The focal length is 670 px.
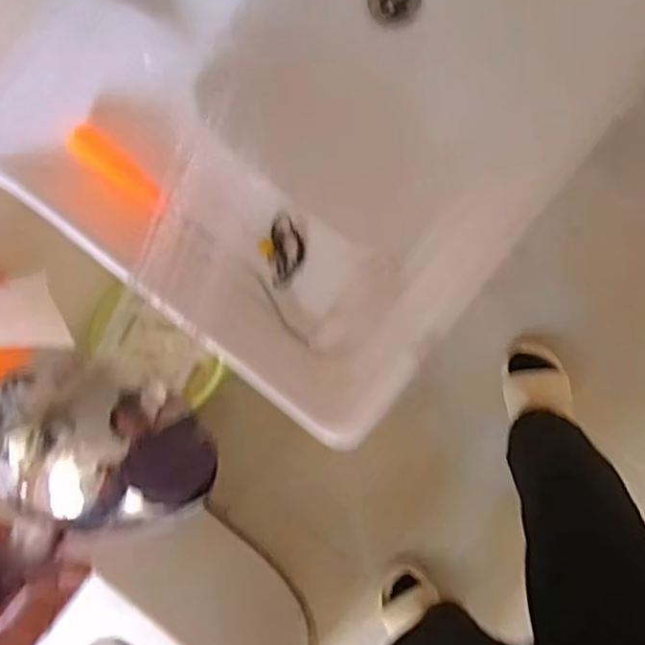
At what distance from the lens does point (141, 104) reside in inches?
26.14

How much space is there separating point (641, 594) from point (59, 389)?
0.574m

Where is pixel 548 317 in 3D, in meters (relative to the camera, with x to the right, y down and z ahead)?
(0.429, -0.012, 1.234)

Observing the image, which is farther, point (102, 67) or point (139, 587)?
point (139, 587)

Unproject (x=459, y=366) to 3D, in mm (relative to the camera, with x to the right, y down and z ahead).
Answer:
(270, 82, 1293)

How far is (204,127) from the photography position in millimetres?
657

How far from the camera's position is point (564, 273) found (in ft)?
3.994

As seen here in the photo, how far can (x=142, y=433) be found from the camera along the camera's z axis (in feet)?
0.991

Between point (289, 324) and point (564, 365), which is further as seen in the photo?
point (564, 365)

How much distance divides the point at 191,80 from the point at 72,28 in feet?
0.388

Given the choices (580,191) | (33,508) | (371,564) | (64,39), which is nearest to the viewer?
(33,508)

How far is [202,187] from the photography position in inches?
25.70

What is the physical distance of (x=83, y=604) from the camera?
0.995 meters

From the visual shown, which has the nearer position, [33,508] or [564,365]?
[33,508]

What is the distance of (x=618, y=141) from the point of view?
113.5 centimetres

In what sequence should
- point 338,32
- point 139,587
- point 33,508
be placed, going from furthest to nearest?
point 139,587 → point 338,32 → point 33,508

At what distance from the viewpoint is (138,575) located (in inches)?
40.06

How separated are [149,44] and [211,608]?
0.806 metres

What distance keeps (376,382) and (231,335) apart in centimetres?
14.8

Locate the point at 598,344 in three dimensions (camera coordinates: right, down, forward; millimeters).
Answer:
(514, 38, 1210)

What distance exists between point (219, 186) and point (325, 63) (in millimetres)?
194

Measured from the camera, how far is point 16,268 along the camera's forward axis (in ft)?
2.689

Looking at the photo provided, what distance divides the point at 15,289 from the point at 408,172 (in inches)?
17.40
